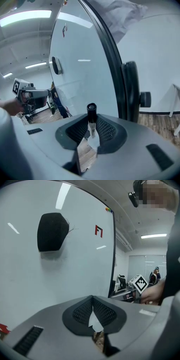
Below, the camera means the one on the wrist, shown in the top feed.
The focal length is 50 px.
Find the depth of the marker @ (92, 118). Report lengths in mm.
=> 100 millimeters.
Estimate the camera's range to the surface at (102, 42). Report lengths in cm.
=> 7.4 centimeters.
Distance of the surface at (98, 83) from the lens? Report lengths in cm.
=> 11.8 centimeters.
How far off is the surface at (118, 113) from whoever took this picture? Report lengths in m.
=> 0.100 meters.
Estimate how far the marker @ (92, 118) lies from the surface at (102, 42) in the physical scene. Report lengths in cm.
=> 14.6 centimeters.
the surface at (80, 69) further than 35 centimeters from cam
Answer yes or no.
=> No.
